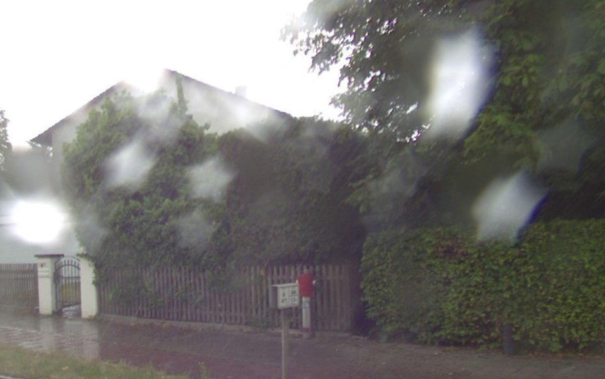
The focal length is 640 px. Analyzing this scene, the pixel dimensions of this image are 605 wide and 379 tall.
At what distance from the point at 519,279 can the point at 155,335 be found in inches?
234

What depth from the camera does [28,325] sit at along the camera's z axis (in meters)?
11.8

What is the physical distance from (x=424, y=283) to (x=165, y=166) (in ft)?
18.8

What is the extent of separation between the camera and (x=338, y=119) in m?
11.5

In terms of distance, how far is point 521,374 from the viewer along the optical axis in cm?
757

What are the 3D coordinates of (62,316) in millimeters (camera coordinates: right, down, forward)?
(-5154, 2632, 13128)

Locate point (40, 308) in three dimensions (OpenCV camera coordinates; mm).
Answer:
(-5817, 2555, 13446)

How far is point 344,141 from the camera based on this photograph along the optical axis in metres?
10.1

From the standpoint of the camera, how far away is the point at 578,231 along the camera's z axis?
27.2ft

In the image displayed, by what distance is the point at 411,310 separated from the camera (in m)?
9.15

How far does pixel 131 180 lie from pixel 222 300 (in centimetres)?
300

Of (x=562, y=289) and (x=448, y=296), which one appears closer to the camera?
(x=562, y=289)

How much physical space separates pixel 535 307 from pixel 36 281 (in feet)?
33.3

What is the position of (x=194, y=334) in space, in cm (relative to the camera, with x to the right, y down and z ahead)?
(-178, 234, 1051)

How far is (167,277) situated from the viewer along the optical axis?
1161 cm

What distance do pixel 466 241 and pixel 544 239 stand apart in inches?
37.9

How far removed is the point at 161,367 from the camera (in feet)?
37.7

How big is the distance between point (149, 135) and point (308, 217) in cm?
418

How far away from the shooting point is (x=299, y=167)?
1005cm

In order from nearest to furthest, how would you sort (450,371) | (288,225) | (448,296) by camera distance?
(450,371) < (448,296) < (288,225)

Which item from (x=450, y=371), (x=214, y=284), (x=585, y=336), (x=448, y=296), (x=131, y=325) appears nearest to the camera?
(x=450, y=371)

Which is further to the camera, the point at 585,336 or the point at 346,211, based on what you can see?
the point at 346,211

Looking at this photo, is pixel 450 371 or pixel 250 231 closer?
pixel 450 371
